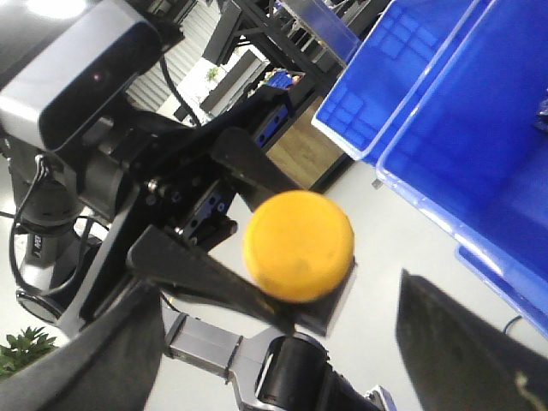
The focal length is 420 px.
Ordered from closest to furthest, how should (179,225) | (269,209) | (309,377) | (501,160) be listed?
(269,209), (179,225), (309,377), (501,160)

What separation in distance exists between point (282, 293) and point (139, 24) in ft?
0.436

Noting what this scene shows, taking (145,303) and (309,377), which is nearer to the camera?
(145,303)

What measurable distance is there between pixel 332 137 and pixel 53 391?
732mm

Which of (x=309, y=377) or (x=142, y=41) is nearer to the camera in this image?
(x=142, y=41)

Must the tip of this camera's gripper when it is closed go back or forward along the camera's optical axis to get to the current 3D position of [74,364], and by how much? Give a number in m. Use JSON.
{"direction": "back", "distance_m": 0.040}

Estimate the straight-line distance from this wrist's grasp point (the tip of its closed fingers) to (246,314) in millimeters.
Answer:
65

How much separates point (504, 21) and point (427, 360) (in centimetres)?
52.2

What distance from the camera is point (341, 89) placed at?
3.160ft

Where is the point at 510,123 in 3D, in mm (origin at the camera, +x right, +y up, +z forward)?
(299, 90, 532)

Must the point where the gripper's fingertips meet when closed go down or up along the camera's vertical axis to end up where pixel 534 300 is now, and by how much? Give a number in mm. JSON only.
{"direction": "down", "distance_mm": 32}

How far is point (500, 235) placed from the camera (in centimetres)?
51.8

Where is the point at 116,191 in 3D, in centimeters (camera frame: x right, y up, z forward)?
(-7.4, 0.2, 20.1)

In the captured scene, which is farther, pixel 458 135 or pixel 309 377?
pixel 458 135

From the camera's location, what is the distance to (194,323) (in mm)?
534

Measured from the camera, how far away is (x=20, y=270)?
43.9 centimetres

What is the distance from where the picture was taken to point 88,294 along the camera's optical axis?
0.193 metres

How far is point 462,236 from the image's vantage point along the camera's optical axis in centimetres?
33.6

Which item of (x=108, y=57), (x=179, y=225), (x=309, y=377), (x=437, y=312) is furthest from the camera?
(x=309, y=377)

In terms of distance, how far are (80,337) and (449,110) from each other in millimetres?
522

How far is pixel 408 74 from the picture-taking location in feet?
3.154

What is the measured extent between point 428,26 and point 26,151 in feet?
2.815

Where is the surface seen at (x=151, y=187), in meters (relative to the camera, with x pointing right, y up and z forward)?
(-0.056, 0.004, 0.198)

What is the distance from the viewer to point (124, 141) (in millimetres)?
205

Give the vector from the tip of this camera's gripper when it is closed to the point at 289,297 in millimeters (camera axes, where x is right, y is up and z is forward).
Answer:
(3, -1, 21)

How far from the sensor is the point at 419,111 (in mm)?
517

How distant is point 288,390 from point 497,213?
1.106 feet
